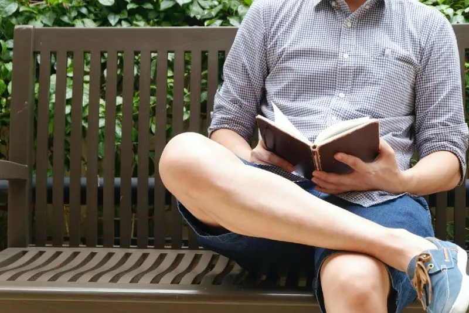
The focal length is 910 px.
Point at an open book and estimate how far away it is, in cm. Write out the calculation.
Pixel: (323, 144)
Edge pixels: (262, 138), (378, 145)
Span in pixels = √((378 − 262)² + (145 − 138)²) = 116 px
Real span ≈ 22.5 cm
Distance from the camera = focal length × real span ÷ span in pixels = 910 × 22.5 ÷ 116 = 176.5 cm
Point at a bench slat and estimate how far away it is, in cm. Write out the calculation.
Pixel: (174, 132)
Edge pixels: (174, 247), (180, 50)
Span in pixels = √((180 − 174)² + (247 − 50)²) = 197 px
Real span ≈ 49.0 cm
Distance from the camera = focal length × real span ÷ span in pixels = 910 × 49.0 ÷ 197 = 226.3 cm
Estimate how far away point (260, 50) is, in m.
2.182
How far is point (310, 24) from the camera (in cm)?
216.2
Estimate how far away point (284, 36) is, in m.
2.177
